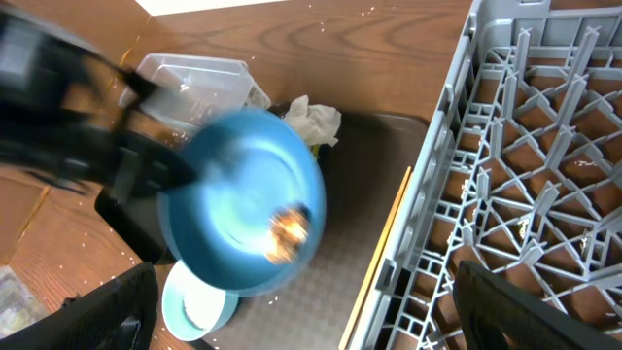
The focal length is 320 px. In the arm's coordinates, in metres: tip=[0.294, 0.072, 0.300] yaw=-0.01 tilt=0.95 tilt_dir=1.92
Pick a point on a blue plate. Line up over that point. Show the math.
Blue plate: pixel (249, 156)
Where the gripper would land: (433, 312)
Gap right in the image ≈ -0.177 m
Gap up in the image ≈ 0.176 m
Image right, in the arm's axes = (cos(yaw), sin(yaw)) = (cos(-0.01), sin(-0.01)) = (1.000, -0.010)
Image up, in the arm's axes = (-sin(yaw), cos(yaw)) = (0.010, 1.000)
Move = gap right × image right + gap up × image up = -0.177 × (1.000, -0.010) + 0.176 × (0.010, 1.000) = (-0.175, 0.178) m
Goal = tip + move = (0.294, 0.072) + (-0.175, 0.178) = (0.119, 0.250) m
Distance to move = √((-0.175)² + 0.178²) = 0.250 m
Lined up before the move (within 0.02 m)? 0.250 ≥ 0.02, so no
